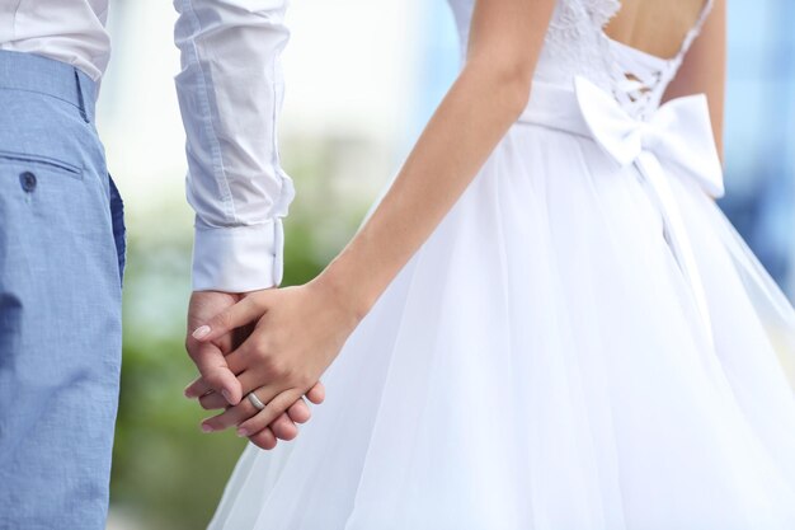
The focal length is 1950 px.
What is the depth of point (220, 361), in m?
1.986
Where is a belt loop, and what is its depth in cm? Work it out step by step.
Location: (80, 98)
Edge pixels: (75, 69), (86, 122)
Span in pixels = sqrt((86 - 75)^2 + (122 - 69)^2) = 54 px
Real span ≈ 4.9 cm
Distance from the camera = focal length * real span / span in pixels = 1950 * 4.9 / 54 = 176.9 cm
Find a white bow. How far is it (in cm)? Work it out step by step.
Location: (655, 153)
Edge pixels: (582, 76), (711, 343)
Span in pixels = sqrt((711 - 582)^2 + (343 - 76)^2) = 297 px
Real span ≈ 32.1 cm
Distance from the camera = focal length * real span / span in pixels = 1950 * 32.1 / 297 = 210.8 cm
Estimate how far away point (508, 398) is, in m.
1.903
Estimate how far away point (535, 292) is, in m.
1.952
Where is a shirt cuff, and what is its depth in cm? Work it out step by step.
Location: (239, 257)
Edge pixels: (193, 266), (283, 248)
Span in pixels = sqrt((283 - 193)^2 + (266 - 248)^2) = 92 px
Real span ≈ 9.4 cm
Distance from the camera = focal length * real span / span in pixels = 1950 * 9.4 / 92 = 199.2 cm
